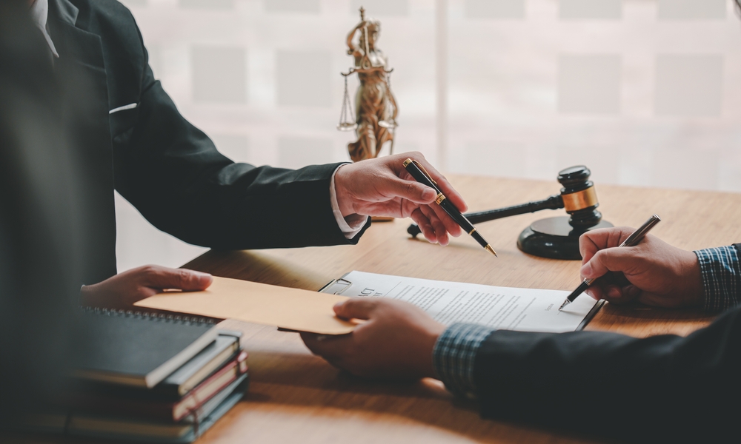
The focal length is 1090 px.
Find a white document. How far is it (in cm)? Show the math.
Location: (473, 303)
Edges: (327, 287), (589, 316)
Size in the image = sqrt((589 - 327)^2 + (316 - 287)^2) = 264 px
True size ≈ 26.9 cm
Depth = focal length * true size / size in the image = 1090 * 26.9 / 264 = 111.1 cm
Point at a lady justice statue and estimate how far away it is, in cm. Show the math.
Location: (368, 94)
Edges: (361, 7), (370, 157)
Size in the image = sqrt((370 - 361)^2 + (157 - 7)^2) = 150 px
True size ≈ 19.9 cm
Depth = focal length * true size / size in the image = 1090 * 19.9 / 150 = 144.6 cm
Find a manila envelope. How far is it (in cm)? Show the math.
Location: (256, 305)
Edges: (136, 303), (354, 323)
Size in the image = sqrt((354 - 136)^2 + (323 - 303)^2) = 219 px
True size ≈ 20.7 cm
Depth = focal length * true size / size in the image = 1090 * 20.7 / 219 = 103.0 cm
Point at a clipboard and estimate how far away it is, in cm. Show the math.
Location: (345, 282)
Edges: (323, 286), (594, 315)
Size in the image = sqrt((594 - 323)^2 + (315 - 286)^2) = 273 px
True size ≈ 29.0 cm
Depth = focal length * true size / size in the image = 1090 * 29.0 / 273 = 115.8 cm
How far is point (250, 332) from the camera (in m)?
1.065
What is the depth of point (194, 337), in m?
0.908
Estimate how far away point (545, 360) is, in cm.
91.8
